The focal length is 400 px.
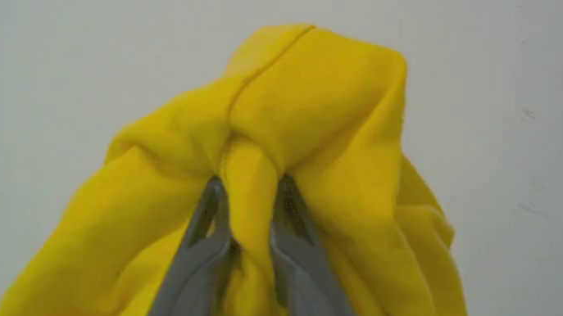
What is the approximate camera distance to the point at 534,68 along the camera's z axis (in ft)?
1.235

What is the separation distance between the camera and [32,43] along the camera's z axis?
1.313 ft

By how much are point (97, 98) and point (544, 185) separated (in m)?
0.451

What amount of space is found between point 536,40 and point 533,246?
19.6 centimetres

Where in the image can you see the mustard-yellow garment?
[316, 113]

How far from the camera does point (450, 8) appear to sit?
367mm

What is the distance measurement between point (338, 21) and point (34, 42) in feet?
1.029

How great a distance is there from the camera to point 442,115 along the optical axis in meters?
0.390

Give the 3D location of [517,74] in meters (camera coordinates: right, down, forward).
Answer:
(0.220, -0.078, 0.379)

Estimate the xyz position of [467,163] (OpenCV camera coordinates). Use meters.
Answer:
(0.177, 0.005, 0.395)

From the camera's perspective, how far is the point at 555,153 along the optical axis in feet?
1.272

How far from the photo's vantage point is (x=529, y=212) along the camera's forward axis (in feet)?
1.302

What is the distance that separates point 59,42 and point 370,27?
0.315 meters

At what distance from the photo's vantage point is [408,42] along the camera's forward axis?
377mm

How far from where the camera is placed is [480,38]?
14.59 inches
